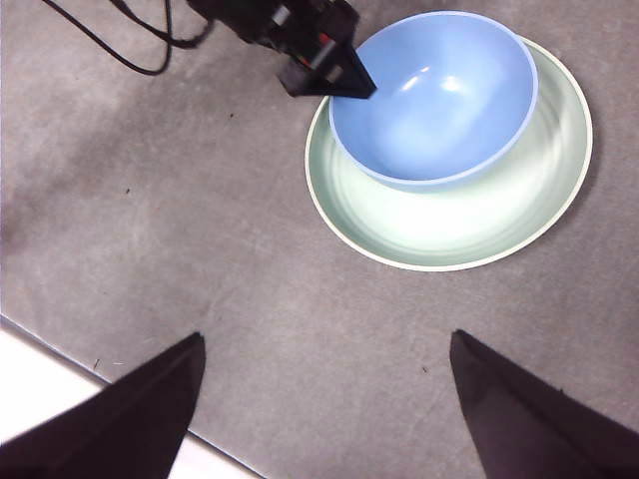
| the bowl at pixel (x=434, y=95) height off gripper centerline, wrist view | 4.8 centimetres up |
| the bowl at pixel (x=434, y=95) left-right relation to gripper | right |
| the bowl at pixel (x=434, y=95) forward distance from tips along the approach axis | 27.9 centimetres |
